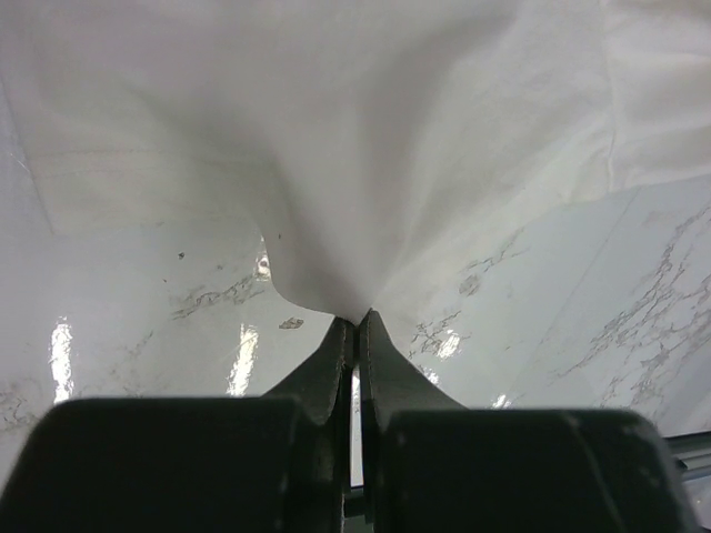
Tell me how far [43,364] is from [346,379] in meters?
0.141

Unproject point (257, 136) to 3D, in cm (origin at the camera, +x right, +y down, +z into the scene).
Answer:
(-3.6, -4.5, 14.8)

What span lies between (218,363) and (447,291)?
0.378 feet

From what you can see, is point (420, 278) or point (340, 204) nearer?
point (340, 204)

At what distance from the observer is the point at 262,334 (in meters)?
0.196

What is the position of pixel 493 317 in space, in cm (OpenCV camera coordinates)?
(7.5, 2.8, 24.6)

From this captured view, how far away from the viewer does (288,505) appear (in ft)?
0.116

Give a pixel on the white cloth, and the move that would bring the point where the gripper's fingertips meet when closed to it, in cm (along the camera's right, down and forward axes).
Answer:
(367, 144), offset (0.4, -6.5, 1.5)

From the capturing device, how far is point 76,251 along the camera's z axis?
14.7 cm

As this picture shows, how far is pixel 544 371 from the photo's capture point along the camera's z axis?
299 mm

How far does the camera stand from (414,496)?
3.1 centimetres

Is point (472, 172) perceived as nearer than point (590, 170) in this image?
Yes

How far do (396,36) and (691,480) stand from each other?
71.3 cm

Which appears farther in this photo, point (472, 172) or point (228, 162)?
point (472, 172)

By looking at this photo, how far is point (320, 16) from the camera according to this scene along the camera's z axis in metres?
0.134

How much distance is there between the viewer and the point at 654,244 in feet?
0.860

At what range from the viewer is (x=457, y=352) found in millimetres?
252
